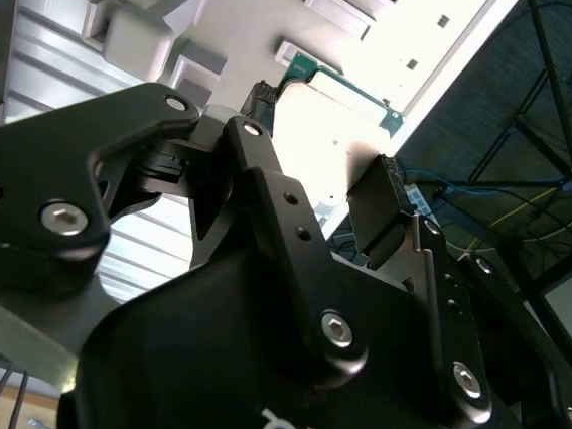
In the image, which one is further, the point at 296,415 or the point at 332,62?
the point at 332,62

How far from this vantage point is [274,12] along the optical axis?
1.029 feet

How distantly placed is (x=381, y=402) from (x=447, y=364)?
1.6 centimetres

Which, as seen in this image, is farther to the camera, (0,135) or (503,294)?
(503,294)

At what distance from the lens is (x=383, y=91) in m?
0.36

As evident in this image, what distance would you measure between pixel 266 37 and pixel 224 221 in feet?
0.87

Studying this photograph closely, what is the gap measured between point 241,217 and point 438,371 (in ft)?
0.17

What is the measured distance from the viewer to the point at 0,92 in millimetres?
348

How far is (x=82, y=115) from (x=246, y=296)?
2.05 inches

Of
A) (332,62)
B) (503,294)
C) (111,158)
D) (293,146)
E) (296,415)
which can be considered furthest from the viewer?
(332,62)

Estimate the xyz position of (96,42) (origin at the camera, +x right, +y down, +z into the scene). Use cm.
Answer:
(-14.1, -12.8, 29.6)

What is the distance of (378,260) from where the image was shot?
13.5 cm

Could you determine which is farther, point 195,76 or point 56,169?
point 195,76

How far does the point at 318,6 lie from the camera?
301mm

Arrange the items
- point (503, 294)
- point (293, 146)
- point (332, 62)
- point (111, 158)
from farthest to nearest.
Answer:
point (332, 62)
point (293, 146)
point (503, 294)
point (111, 158)

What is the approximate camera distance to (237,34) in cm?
32.4

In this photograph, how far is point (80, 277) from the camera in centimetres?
6.5

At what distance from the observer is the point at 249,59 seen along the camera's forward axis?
1.104 feet

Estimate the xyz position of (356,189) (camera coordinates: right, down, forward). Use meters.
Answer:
(0.029, -0.010, 0.163)

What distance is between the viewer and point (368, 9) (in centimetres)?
31.0

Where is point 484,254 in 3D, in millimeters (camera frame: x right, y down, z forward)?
(768, 154, 1526)

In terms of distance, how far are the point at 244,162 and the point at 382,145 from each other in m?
0.08

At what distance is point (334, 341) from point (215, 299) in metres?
0.02
